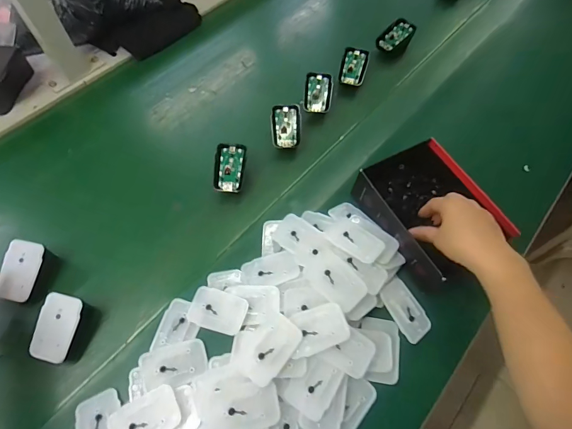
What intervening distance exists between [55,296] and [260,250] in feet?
0.782

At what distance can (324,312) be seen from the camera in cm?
38.7

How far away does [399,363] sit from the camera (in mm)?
400

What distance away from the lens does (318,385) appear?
0.364 m

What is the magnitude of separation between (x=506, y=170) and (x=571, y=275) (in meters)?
0.913

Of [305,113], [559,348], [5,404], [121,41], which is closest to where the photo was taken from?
[559,348]

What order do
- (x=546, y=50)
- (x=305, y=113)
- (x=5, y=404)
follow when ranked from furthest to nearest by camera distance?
(x=546, y=50) → (x=305, y=113) → (x=5, y=404)

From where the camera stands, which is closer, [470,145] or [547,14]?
[470,145]

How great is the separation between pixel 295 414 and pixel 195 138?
401mm

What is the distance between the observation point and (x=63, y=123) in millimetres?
551

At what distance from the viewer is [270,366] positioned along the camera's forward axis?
353mm

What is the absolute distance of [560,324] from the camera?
0.309m

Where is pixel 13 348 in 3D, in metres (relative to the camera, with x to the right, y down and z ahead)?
(-0.316, 0.156, 0.397)

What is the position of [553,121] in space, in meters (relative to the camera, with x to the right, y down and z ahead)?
(0.463, -0.161, 0.620)

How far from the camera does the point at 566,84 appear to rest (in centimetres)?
67.4

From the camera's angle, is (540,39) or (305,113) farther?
(540,39)

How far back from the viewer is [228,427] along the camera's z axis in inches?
13.24

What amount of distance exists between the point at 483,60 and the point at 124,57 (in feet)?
2.234

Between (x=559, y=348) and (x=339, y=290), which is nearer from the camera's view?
(x=559, y=348)

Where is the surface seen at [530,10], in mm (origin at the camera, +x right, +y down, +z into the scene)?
(518, -432, 760)

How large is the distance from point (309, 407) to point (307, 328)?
0.252 ft

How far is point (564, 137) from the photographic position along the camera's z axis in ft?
1.937

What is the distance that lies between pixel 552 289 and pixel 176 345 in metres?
1.324
